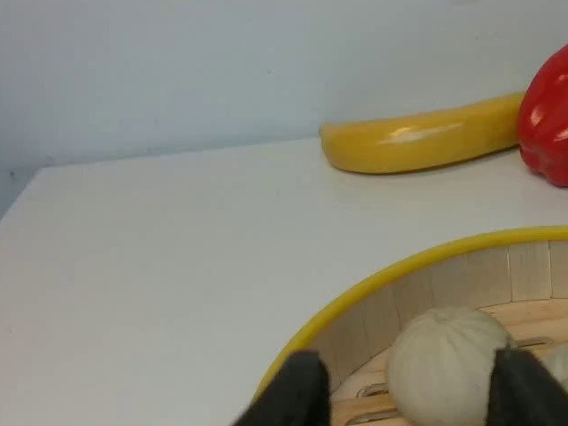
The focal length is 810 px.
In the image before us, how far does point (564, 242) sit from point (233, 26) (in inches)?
12.14

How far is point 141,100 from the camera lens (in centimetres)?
61.1

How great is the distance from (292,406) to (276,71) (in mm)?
505

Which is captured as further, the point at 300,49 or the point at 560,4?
the point at 300,49

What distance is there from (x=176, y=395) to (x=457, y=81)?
309mm

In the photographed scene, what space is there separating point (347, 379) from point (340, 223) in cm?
15.5

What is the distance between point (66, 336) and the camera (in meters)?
0.449

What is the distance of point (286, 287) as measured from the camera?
0.445 meters

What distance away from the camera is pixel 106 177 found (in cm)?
60.9

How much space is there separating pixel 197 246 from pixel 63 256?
0.282 feet

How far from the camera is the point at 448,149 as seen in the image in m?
0.510

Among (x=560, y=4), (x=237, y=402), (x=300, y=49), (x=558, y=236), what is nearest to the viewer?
(x=558, y=236)

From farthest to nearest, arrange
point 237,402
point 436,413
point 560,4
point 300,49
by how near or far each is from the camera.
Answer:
point 300,49 > point 560,4 > point 237,402 > point 436,413

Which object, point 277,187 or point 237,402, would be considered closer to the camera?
point 237,402

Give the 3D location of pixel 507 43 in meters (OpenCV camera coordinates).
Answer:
(0.156, -0.119, 0.551)

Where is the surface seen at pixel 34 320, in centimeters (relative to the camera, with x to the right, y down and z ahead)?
(-13.5, 5.9, 46.7)

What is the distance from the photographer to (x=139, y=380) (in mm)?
404

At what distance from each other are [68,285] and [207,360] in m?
0.124

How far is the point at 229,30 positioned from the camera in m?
0.573

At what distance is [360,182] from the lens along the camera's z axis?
0.531m

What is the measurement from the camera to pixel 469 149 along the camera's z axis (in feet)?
1.679

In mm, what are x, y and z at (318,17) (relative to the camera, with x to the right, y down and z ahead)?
(24, -135, 559)

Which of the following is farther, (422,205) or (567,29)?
(567,29)
